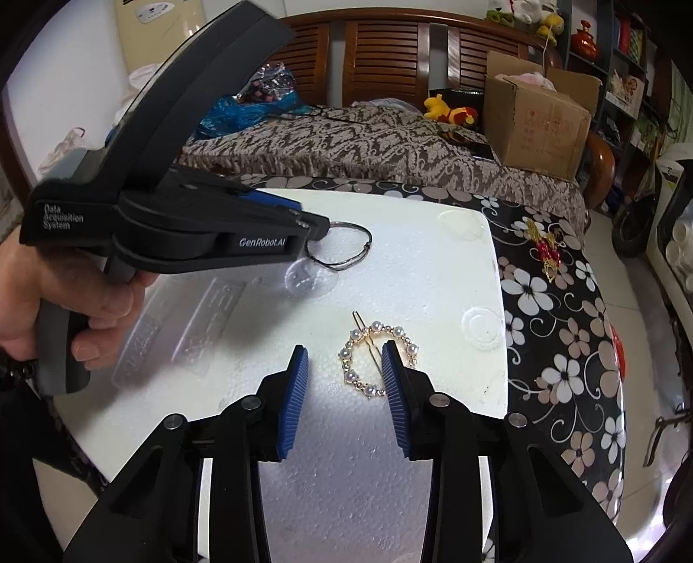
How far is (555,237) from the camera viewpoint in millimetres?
320

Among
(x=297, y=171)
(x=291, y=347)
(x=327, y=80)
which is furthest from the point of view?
(x=327, y=80)

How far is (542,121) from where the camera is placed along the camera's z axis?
0.486 m

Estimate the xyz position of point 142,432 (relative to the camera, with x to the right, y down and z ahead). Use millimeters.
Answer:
(-127, 91, 110)

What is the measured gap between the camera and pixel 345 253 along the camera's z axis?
184 mm

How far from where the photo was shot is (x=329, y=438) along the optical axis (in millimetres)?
113

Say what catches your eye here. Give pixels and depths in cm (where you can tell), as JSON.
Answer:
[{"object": "floral desk", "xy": [559, 347], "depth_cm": 22.0}, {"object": "white foam board", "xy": [433, 269], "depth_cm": 17.2}, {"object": "gold pearl ring brooch", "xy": [379, 362]}]

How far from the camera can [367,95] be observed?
38.37 inches

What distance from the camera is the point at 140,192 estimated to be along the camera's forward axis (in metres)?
0.064

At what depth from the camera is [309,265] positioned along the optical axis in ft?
0.588

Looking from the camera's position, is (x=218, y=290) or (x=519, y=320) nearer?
(x=218, y=290)

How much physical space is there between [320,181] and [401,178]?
0.333 metres

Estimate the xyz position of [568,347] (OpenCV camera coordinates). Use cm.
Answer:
(25.0, 6.9, 21.8)

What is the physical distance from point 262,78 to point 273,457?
1.386 m

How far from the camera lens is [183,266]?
0.077m

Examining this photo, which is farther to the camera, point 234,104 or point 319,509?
point 234,104

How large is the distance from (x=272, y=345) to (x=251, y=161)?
0.835m

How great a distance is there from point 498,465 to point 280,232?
112mm
